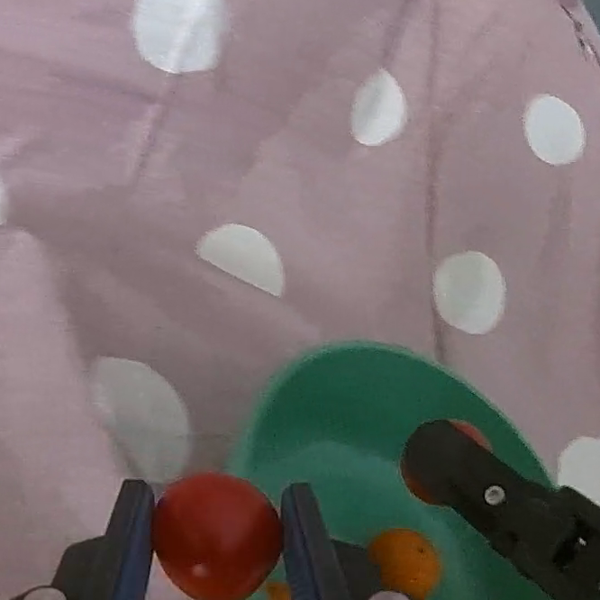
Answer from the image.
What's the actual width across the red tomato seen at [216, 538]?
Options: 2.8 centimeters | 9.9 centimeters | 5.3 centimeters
2.8 centimeters
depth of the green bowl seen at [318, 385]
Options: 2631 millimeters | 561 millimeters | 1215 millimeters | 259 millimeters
259 millimeters
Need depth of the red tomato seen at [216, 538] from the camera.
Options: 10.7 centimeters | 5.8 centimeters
10.7 centimeters
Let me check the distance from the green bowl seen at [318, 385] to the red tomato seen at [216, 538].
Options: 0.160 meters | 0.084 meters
0.160 meters
